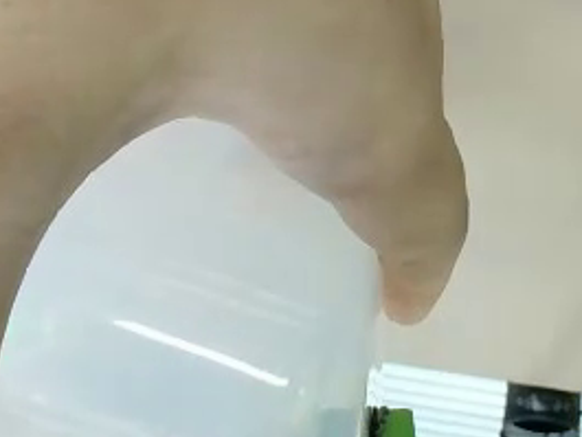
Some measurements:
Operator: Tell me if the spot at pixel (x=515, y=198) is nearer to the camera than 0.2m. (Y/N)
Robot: N.
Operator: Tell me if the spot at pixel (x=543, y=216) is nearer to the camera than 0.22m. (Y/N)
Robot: N.
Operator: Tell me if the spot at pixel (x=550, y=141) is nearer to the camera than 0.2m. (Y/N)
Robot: N.
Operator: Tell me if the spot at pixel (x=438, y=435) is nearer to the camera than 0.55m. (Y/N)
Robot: N.
